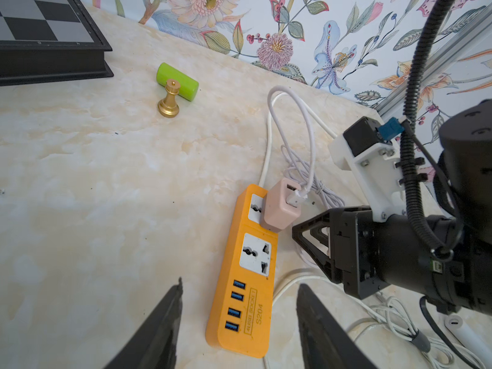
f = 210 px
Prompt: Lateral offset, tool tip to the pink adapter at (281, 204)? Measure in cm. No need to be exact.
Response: right: 4 cm

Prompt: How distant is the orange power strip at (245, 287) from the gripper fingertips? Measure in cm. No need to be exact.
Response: 11 cm

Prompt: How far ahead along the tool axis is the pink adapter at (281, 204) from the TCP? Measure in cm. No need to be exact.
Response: 11 cm

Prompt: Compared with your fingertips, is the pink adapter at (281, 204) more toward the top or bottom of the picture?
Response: top

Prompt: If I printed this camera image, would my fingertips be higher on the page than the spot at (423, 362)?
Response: yes

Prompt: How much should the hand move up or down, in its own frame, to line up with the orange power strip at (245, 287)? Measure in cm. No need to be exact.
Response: down: 8 cm

